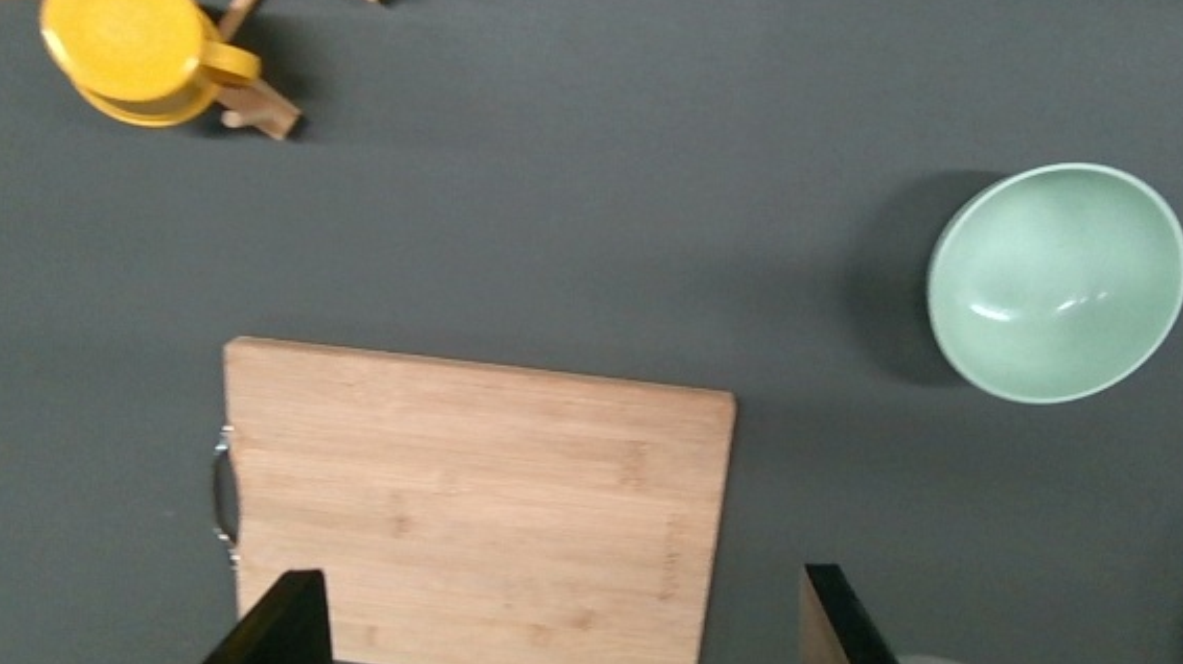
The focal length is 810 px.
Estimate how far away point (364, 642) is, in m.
0.583
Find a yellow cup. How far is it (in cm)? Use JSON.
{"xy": [141, 53], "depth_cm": 38.7}
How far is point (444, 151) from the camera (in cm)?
49.2
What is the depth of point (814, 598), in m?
0.139
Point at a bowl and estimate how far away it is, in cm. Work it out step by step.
Location: (1060, 268)
Endpoints: (1058, 166), (1058, 401)
Apparent size = 401 - 166 = 235 px
Physical size ≈ 13.2 cm
Depth = focal length * physical size / apparent size = 810 * 13.2 / 235 = 45.5 cm
